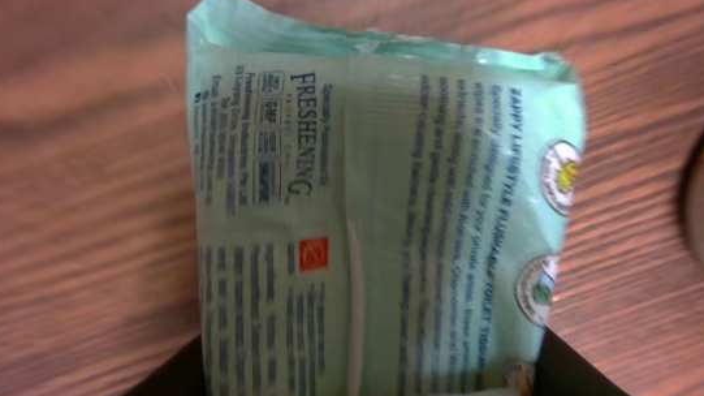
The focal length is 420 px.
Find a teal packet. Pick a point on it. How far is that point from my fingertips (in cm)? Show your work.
Where the fingertips would meet: at (364, 333), depth ≈ 9.5 cm
Teal packet: at (388, 143), depth ≈ 7.2 cm
Forward = object depth − fingertip depth = 7.2 − 9.5 = -2.3 cm
Right of the fingertips ≈ 0.4 cm
Down from the fingertips ≈ -4.1 cm
Distance = √(forward² + right² + down²) = √((-2.3)² + 0.4² + (-4.1)²) = 4.7 cm
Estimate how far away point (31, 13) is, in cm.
10.4
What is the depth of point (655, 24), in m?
0.116
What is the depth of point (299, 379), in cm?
6.9
